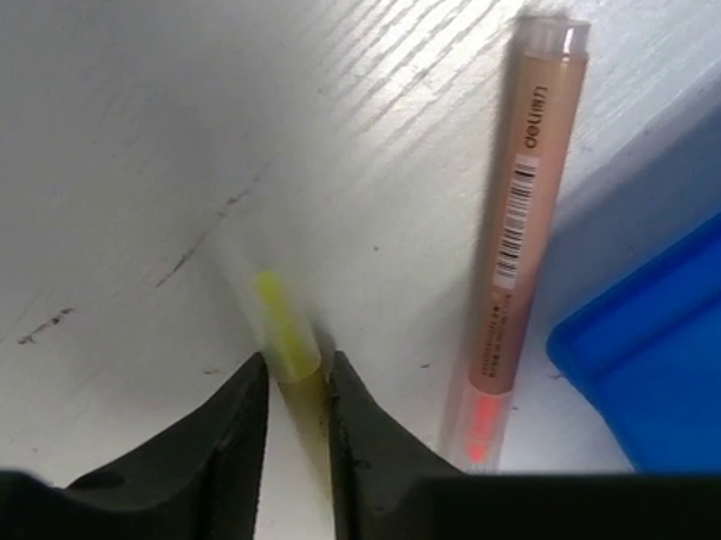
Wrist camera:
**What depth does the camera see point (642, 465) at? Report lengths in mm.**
139 mm

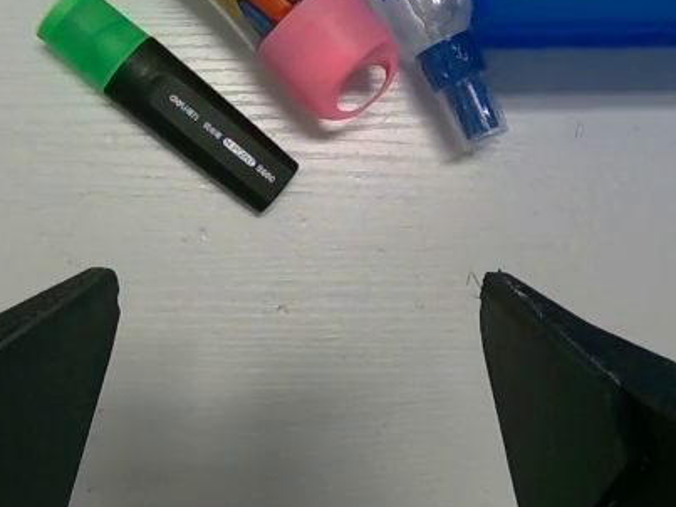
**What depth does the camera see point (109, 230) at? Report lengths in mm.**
243 mm

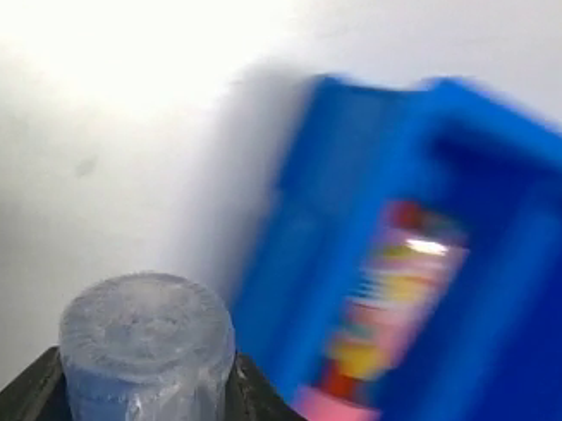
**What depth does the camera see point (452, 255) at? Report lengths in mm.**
319 mm

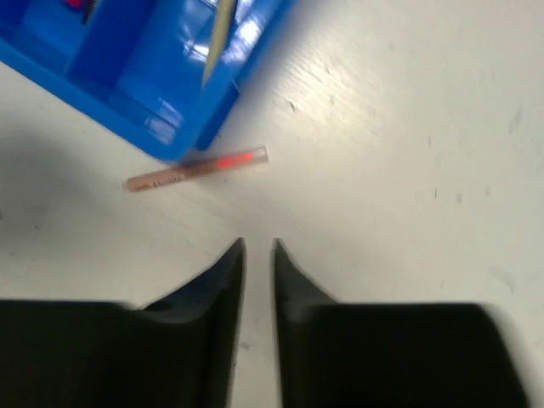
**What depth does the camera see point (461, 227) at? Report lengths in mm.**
268 mm

